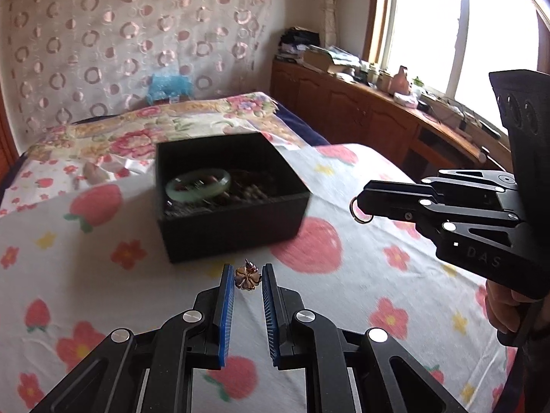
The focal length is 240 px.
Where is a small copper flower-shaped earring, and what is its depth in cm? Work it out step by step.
Position in the image: (248, 278)
Edges: (237, 268), (256, 286)
Apparent size = sqrt((256 - 237)^2 + (286 - 268)^2) = 26 px
Real size: about 1.5 cm
Distance from the camera = focal length * real size / apparent size = 240 * 1.5 / 26 = 13.8 cm
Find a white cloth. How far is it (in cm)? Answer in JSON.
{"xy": [364, 289], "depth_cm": 19.2}
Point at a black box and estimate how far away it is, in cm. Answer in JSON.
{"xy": [234, 216], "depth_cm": 18.2}
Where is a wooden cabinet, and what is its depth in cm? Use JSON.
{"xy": [364, 113], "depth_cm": 126.5}
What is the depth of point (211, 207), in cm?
23.4
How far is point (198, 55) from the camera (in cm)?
162.9
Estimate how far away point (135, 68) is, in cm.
147.5
